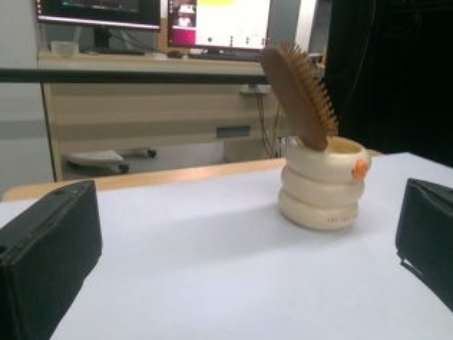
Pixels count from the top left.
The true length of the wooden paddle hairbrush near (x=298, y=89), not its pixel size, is 11.6 cm.
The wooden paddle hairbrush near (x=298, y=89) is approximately 4.9 cm in width.
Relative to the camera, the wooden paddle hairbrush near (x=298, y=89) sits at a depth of 31.1 cm.
